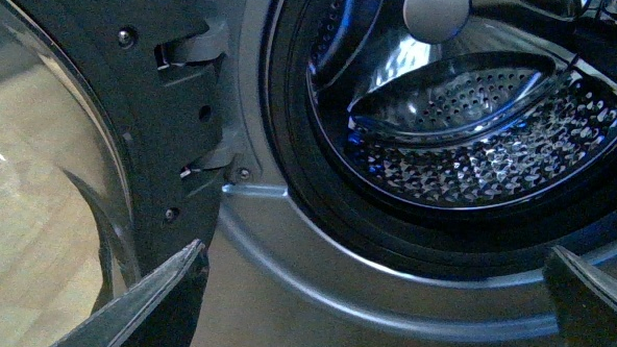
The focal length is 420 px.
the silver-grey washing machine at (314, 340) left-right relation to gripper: left
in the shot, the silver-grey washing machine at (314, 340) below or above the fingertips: below
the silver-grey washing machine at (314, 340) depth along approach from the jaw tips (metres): 0.231
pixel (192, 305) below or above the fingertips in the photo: below
